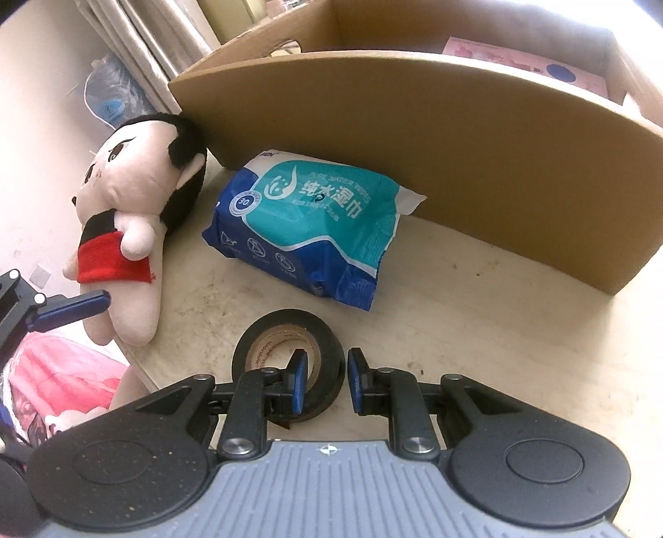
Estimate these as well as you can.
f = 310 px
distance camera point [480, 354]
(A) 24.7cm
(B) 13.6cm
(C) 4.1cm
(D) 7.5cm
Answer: B
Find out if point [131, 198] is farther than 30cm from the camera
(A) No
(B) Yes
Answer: A
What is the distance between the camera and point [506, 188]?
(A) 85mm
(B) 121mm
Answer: B
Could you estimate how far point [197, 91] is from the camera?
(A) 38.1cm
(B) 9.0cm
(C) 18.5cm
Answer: C
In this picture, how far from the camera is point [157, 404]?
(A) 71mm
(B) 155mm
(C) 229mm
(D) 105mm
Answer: A
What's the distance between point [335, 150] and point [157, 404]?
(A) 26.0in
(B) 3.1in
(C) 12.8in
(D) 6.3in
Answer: D
